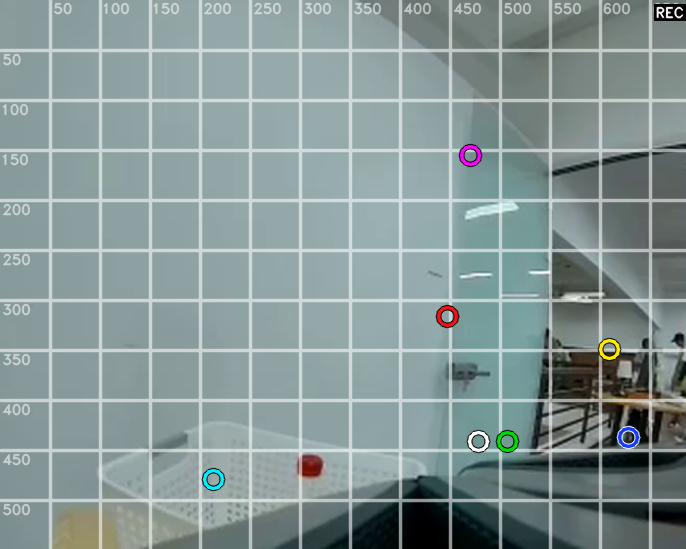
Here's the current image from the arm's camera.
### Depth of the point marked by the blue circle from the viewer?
8.1ft from the camera.

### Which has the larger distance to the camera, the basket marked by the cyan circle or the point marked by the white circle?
The more distant is the point marked by the white circle.

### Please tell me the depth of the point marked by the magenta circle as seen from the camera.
About 5.0ft.

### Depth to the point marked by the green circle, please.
The point marked by the green circle sits about 4.8ft away.

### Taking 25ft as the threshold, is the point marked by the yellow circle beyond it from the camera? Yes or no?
no

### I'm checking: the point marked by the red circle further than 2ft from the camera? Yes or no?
yes

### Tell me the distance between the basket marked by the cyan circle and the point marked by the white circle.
Looks like 4.4ft.

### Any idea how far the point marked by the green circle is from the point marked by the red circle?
Roughly 2.9ft.

